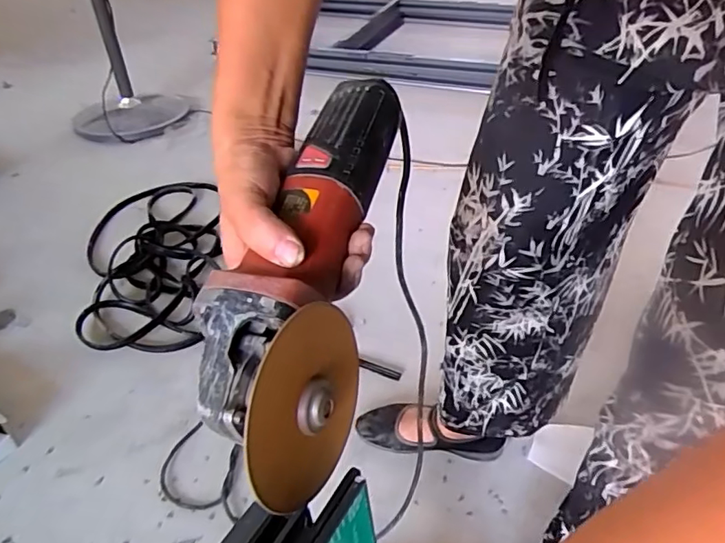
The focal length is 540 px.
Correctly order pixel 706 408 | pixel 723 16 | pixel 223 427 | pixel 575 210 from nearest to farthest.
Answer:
pixel 223 427 < pixel 723 16 < pixel 706 408 < pixel 575 210

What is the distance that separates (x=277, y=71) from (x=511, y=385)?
577 millimetres

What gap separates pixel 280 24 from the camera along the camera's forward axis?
37.9cm

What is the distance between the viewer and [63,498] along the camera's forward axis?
0.90 m

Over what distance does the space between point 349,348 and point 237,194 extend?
11.2 cm

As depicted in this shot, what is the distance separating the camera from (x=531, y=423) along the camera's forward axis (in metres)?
0.84

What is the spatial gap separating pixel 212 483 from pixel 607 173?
0.79m

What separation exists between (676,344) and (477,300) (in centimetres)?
24.3

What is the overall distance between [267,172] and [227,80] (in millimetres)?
80

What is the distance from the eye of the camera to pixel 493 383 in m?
0.76

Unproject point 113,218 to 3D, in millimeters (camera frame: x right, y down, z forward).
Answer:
(-736, -157, 1605)

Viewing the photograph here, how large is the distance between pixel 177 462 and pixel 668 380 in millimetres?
811

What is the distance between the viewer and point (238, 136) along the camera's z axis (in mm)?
357

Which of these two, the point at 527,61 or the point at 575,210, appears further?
the point at 575,210

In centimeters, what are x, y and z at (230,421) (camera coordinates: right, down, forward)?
(-6.4, 7.3, 26.5)

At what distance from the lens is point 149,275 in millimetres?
1410

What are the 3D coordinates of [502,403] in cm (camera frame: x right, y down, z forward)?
(20.9, 19.7, 81.3)

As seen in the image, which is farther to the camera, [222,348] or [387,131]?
[387,131]

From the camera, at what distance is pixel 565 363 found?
2.540 ft

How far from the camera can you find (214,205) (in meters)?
1.67

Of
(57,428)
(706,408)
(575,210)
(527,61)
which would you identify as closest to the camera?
(706,408)

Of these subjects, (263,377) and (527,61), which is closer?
(263,377)

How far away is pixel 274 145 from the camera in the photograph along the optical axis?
1.209ft
